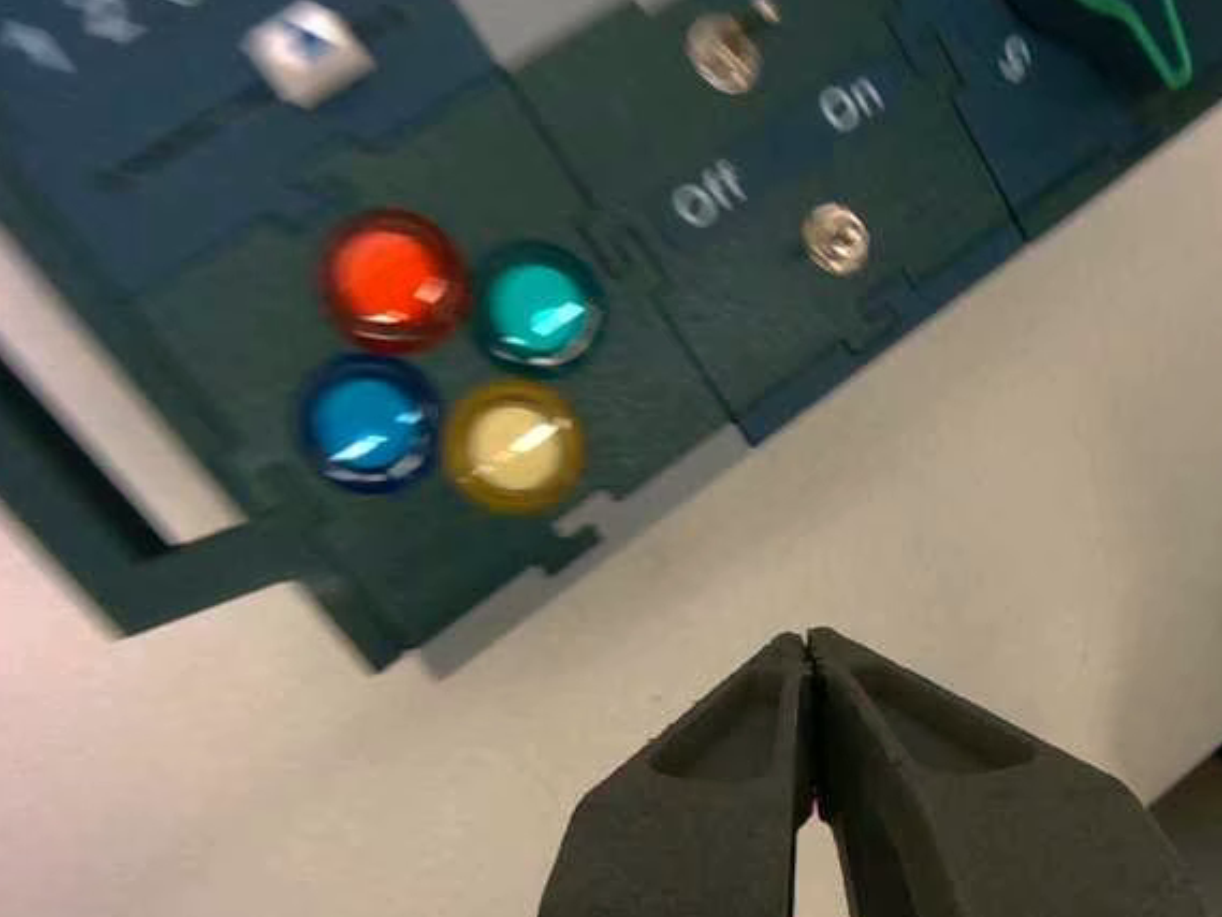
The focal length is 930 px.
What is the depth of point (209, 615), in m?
0.29
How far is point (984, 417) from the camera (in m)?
0.36
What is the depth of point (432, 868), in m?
0.32
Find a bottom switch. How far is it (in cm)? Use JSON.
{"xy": [834, 239], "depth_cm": 24.6}
